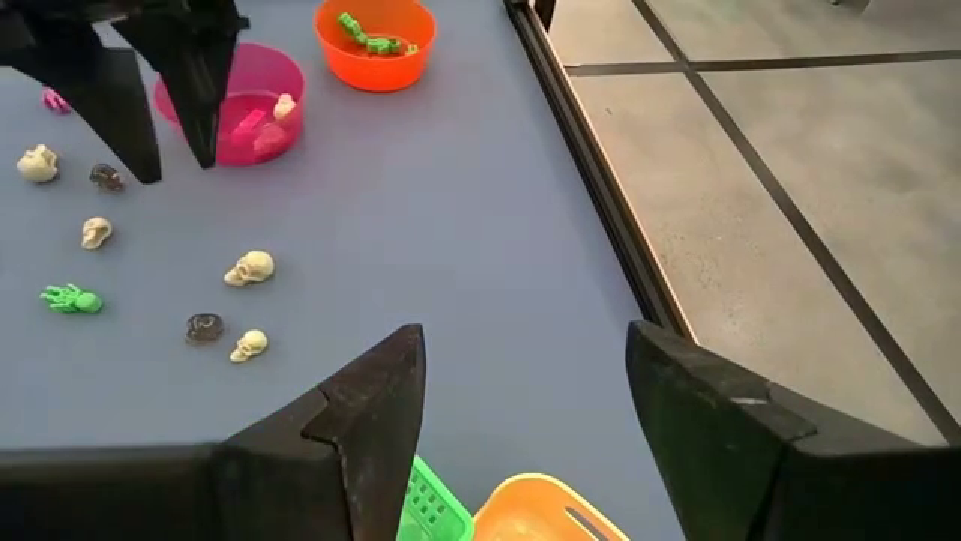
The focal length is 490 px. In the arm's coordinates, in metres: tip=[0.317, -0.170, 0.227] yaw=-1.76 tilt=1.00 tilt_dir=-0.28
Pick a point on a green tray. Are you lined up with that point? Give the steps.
Green tray: at (436, 517)
Where the gripper would land if lowered straight down: (451, 504)
Gap right in the image ≈ -0.006 m
Gap up in the image ≈ -0.002 m
Image right, in the arm's axes = (cos(yaw), sin(yaw)) = (cos(-1.76), sin(-1.76)) = (-0.188, -0.982)
Image up, in the arm's axes = (-sin(yaw), cos(yaw)) = (0.982, -0.188)
Move = gap right × image right + gap up × image up = -0.006 × (-0.188, -0.982) + (-0.002) × (0.982, -0.188) = (-0.001, 0.006) m
Goal = tip + move = (0.317, -0.170) + (-0.001, 0.006) = (0.316, -0.164) m
Distance to move = √((-0.001)² + 0.006²) = 0.006 m
Lined up (within 0.02 m)? 0.006 < 0.02, so yes
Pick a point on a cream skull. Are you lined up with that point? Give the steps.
Cream skull: at (251, 269)
Where the gripper would land if lowered straight down: (451, 504)
Gap right in the image ≈ -0.144 m
Gap up in the image ≈ 0.154 m
Image right, in the arm's axes = (cos(yaw), sin(yaw)) = (cos(-1.76), sin(-1.76)) = (-0.188, -0.982)
Image up, in the arm's axes = (-sin(yaw), cos(yaw)) = (0.982, -0.188)
Move = gap right × image right + gap up × image up = -0.144 × (-0.188, -0.982) + 0.154 × (0.982, -0.188) = (0.178, 0.112) m
Goal = tip + move = (0.317, -0.170) + (0.178, 0.112) = (0.495, -0.058) m
Distance to move = √(0.178² + 0.112²) = 0.210 m
Lined up (within 0.02 m)? 0.210 ≥ 0.02, so no
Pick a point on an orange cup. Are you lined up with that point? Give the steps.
Orange cup: at (379, 80)
Where the gripper would land if lowered straight down: (451, 504)
Gap right in the image ≈ -0.081 m
Gap up in the image ≈ 0.372 m
Image right, in the arm's axes = (cos(yaw), sin(yaw)) = (cos(-1.76), sin(-1.76)) = (-0.188, -0.982)
Image up, in the arm's axes = (-sin(yaw), cos(yaw)) = (0.982, -0.188)
Move = gap right × image right + gap up × image up = -0.081 × (-0.188, -0.982) + 0.372 × (0.982, -0.188) = (0.381, 0.010) m
Goal = tip + move = (0.317, -0.170) + (0.381, 0.010) = (0.698, -0.160) m
Distance to move = √(0.381² + 0.010²) = 0.381 m
Lined up (within 0.02 m)? 0.381 ≥ 0.02, so no
